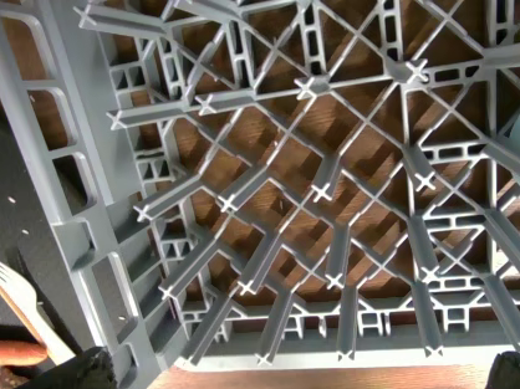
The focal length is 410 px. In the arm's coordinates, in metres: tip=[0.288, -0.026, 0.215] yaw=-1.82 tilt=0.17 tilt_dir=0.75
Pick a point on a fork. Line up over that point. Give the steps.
Fork: pixel (14, 283)
Going straight down, the gripper lands at: (345, 175)
Offset right in the image ≈ -0.312 m
Offset up in the image ≈ -0.120 m
Image right, in the arm's axes = (cos(yaw), sin(yaw)) = (cos(-1.82), sin(-1.82)) = (-0.247, -0.969)
Image up, in the arm's axes = (-sin(yaw), cos(yaw)) = (0.969, -0.247)
Move = offset right · image right + offset up · image up = -0.312 · (-0.247, -0.969) + (-0.120) · (0.969, -0.247) = (-0.039, 0.332) m
Target = tip + move = (0.288, -0.026) + (-0.039, 0.332) = (0.249, 0.306) m
Length of the move = √((-0.039)² + 0.332²) = 0.334 m
Lined up before the move (within 0.02 m)? 0.334 ≥ 0.02, so no
